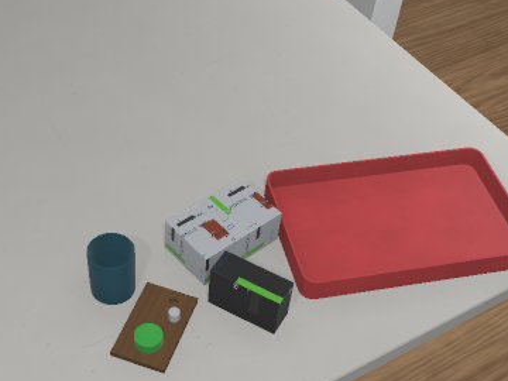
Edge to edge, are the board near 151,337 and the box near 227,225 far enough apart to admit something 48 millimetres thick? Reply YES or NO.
NO.
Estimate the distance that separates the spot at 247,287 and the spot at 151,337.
124 millimetres.
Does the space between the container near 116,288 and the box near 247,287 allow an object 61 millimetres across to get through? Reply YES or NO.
YES.
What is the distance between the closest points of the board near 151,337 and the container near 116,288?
10 millimetres.
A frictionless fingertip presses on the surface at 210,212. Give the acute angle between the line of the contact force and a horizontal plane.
90 deg.
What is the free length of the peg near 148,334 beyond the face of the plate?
13 millimetres.
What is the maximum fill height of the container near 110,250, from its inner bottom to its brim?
60 millimetres.
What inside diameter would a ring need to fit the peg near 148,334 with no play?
33 millimetres.
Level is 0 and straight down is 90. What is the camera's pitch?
45 deg.
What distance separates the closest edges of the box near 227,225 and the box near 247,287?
9 millimetres.
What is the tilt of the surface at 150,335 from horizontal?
0 deg.
